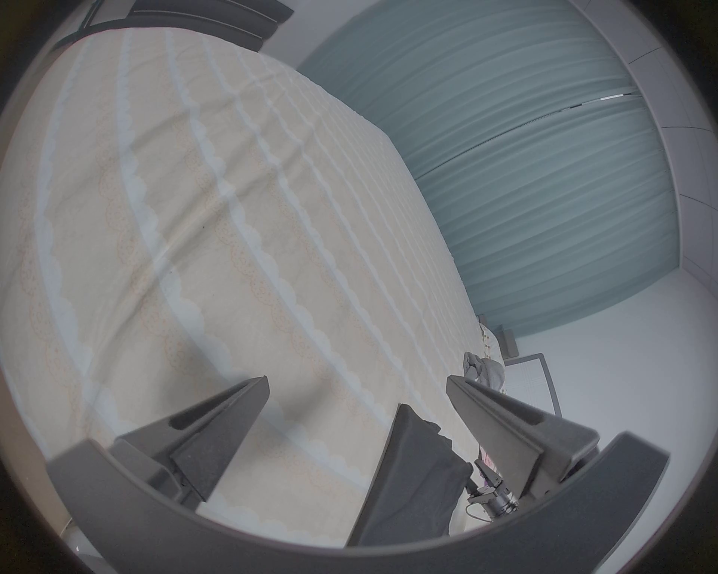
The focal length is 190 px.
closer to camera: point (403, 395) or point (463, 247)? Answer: Point (403, 395).
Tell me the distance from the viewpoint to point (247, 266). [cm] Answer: Approximately 14.3 cm.
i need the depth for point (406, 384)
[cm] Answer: Approximately 26.8 cm.
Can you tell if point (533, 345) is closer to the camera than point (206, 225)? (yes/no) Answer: No.
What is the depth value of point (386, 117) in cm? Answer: Approximately 118.0 cm.
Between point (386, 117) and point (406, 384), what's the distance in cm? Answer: Approximately 171.2 cm.
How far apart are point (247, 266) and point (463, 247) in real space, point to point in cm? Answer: Approximately 159.5 cm.
